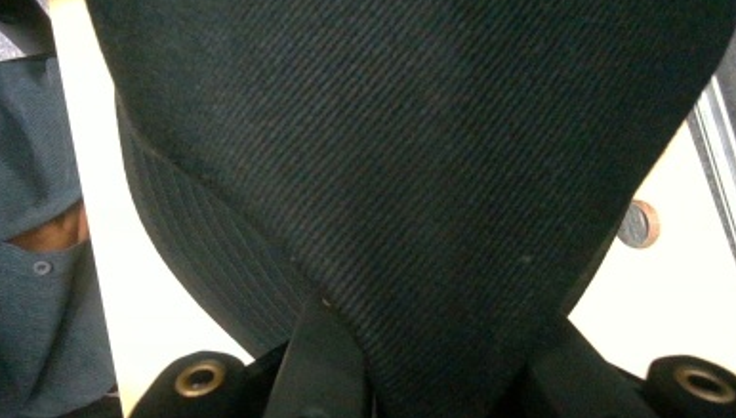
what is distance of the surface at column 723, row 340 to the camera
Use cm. 40.6 centimeters
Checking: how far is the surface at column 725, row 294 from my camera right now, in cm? 41.3 centimeters
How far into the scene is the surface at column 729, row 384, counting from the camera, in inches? 2.4 inches
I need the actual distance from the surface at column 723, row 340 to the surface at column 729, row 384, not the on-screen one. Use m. 0.467 meters
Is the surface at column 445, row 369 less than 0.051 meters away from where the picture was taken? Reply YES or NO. NO
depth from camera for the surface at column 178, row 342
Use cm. 37.4 centimeters
